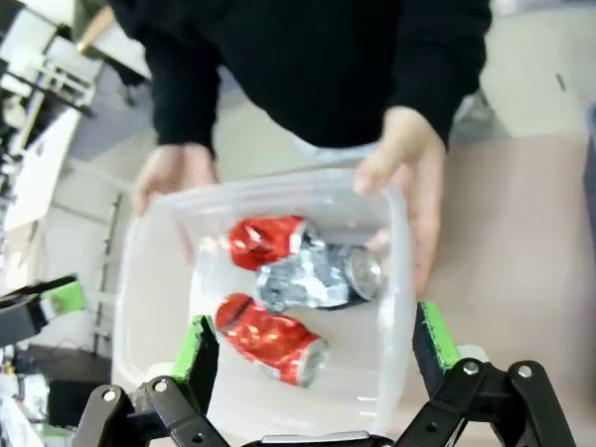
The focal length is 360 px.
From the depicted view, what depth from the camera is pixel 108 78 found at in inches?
153.22

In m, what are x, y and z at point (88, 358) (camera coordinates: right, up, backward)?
(-1.227, -0.779, -1.767)

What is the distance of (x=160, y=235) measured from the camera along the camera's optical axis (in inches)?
15.93

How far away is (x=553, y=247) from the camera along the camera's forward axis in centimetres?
32.1

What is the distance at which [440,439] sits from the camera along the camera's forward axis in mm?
71

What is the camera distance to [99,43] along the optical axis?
205.7 centimetres

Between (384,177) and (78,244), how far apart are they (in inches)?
104.56

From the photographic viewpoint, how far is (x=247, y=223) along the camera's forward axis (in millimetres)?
351

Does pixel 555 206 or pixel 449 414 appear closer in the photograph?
pixel 449 414

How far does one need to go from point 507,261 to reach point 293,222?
237 mm

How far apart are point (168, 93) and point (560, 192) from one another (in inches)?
20.36

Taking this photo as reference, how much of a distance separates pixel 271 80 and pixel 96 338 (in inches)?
87.25

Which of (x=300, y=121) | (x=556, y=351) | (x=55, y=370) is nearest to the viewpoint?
(x=556, y=351)

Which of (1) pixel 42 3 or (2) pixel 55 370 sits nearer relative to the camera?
(2) pixel 55 370

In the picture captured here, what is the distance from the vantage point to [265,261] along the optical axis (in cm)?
33.9

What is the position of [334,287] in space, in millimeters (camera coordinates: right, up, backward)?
(30, -52, -292)

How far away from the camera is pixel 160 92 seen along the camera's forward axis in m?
0.471

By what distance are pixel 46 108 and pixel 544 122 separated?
15.321ft

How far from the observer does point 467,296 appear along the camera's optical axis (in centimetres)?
36.4

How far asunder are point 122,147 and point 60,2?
2.727 m

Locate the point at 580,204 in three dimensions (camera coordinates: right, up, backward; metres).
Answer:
(0.313, 0.023, -0.313)

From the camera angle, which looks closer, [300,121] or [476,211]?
[476,211]

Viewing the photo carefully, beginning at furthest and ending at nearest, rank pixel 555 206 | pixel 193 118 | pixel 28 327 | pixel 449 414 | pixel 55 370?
pixel 55 370
pixel 193 118
pixel 555 206
pixel 28 327
pixel 449 414
